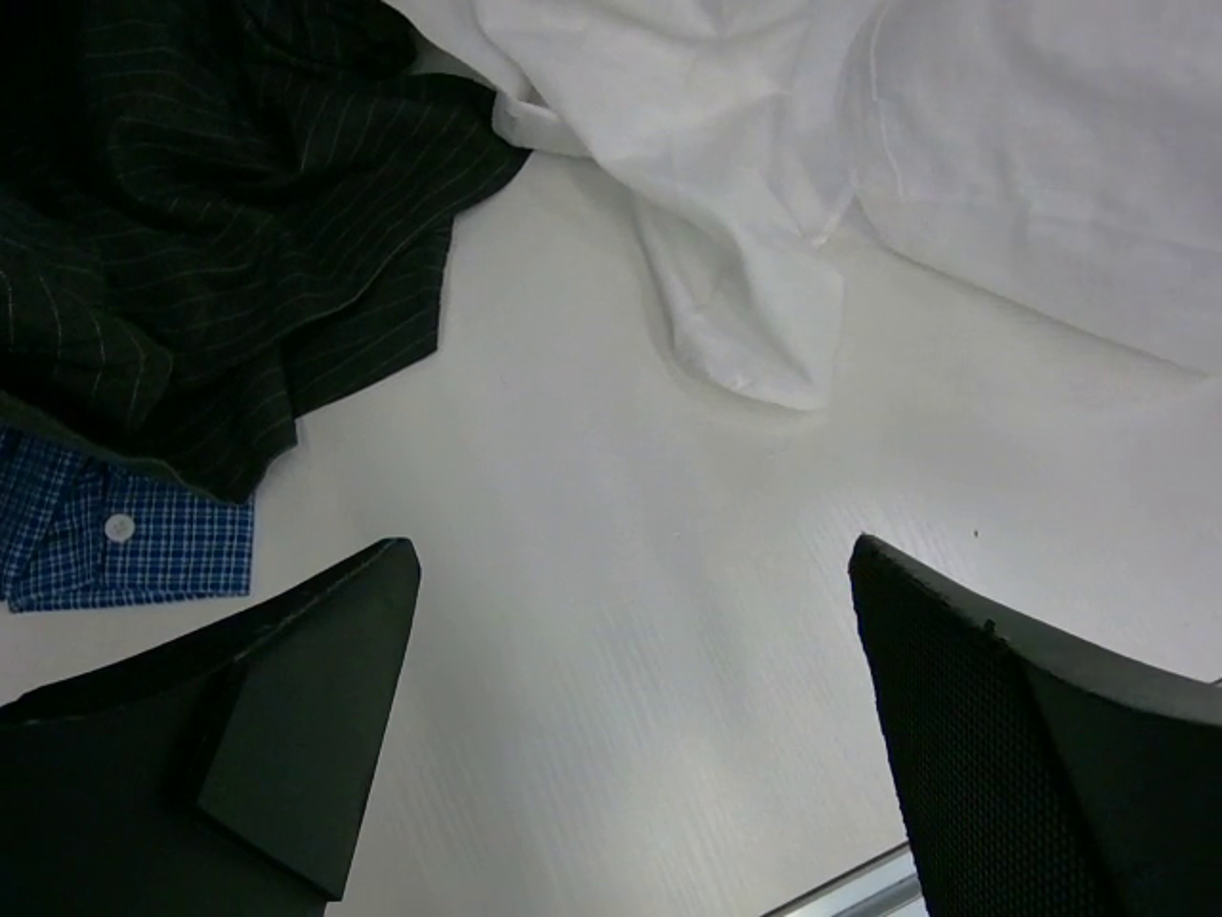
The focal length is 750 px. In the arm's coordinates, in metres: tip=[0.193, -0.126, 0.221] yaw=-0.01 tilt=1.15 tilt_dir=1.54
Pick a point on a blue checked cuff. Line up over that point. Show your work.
Blue checked cuff: pixel (115, 545)
Spot straight below the gripper: (618, 622)
Error right in the picture ≈ -0.231 m
Error up in the picture ≈ 0.033 m
Picture right, in the arm's axes = (cos(yaw), sin(yaw)) = (cos(-0.01), sin(-0.01)) = (1.000, -0.010)
Picture up, in the arm's axes = (-sin(yaw), cos(yaw)) = (0.010, 1.000)
Move = error right × picture right + error up × picture up = -0.231 × (1.000, -0.010) + 0.033 × (0.010, 1.000) = (-0.231, 0.035) m
New position = tip + move = (0.193, -0.126) + (-0.231, 0.035) = (-0.038, -0.091) m
Length of the move = √((-0.231)² + 0.035²) = 0.234 m
Already lined up (within 0.02 m)? 0.234 ≥ 0.02, so no
